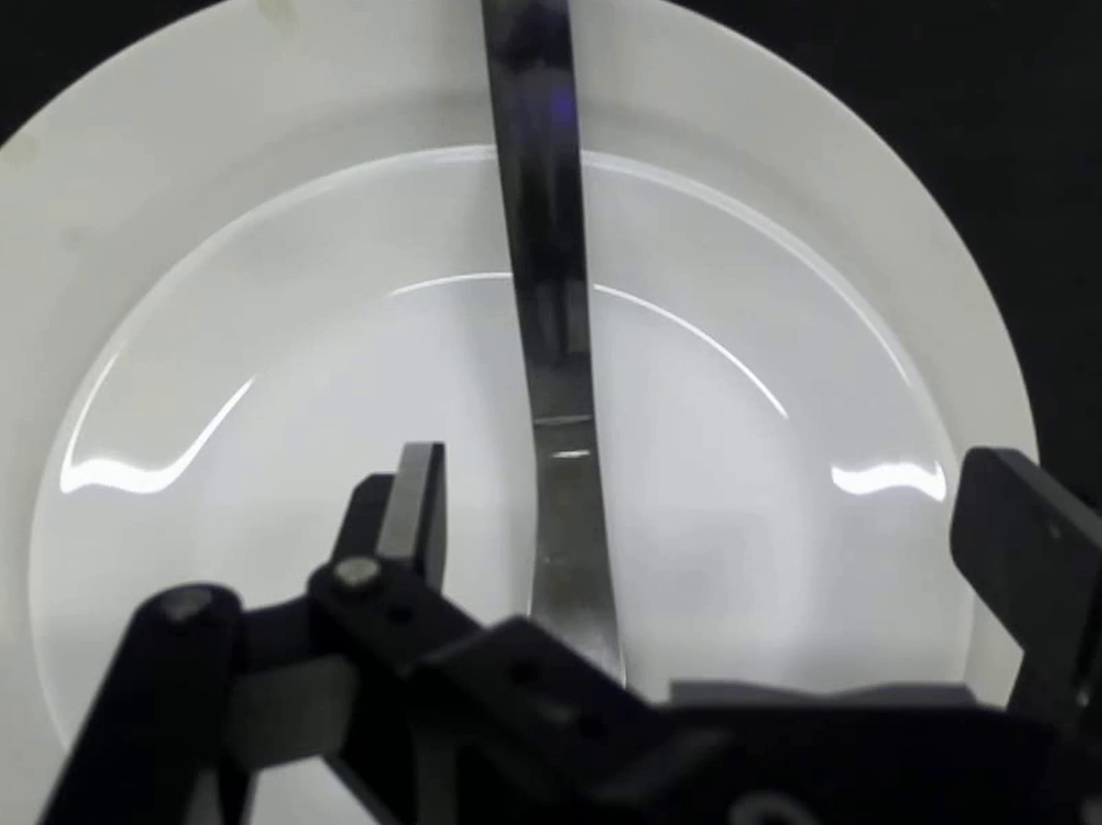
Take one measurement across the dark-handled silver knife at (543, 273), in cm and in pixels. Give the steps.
True size ≈ 1.4 cm
Opposite edges: (514, 276), (586, 270)
Size in pixels = √((586 − 514)² + (276 − 270)²) = 72 px
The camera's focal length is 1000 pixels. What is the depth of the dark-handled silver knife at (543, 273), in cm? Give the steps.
Depth = focal length × true size ÷ size in pixels = 1000 × 1.4 ÷ 72 = 19.4 cm
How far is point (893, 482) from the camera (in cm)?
20.9
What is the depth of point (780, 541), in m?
0.22
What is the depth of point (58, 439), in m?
0.20
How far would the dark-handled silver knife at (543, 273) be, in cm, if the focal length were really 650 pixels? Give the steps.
Depth = focal length × true size ÷ size in pixels = 650 × 1.4 ÷ 72 = 12.6 cm
